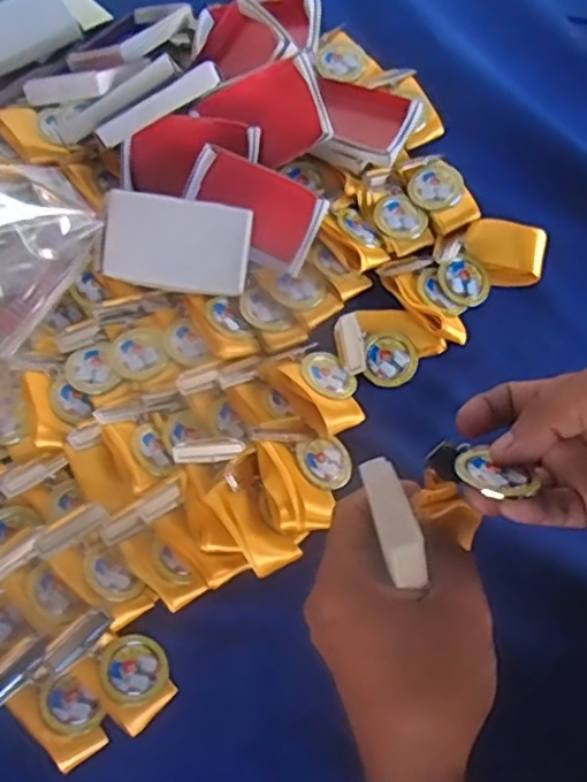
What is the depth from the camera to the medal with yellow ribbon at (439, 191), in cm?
49.6
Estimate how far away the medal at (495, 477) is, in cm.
31.3
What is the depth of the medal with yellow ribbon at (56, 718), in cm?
38.7
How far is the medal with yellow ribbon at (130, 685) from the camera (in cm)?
39.1
